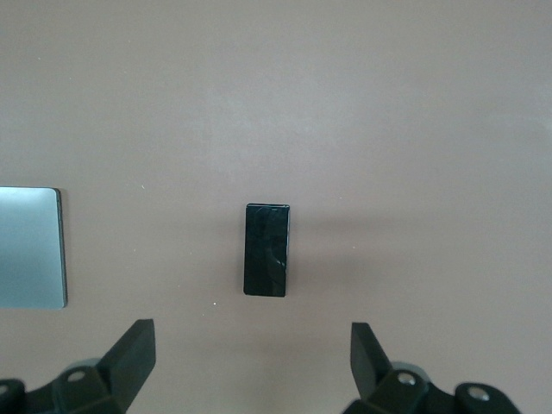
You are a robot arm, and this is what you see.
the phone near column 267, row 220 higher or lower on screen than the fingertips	higher
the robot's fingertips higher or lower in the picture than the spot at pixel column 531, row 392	higher
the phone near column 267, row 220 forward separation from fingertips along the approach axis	39.1 cm
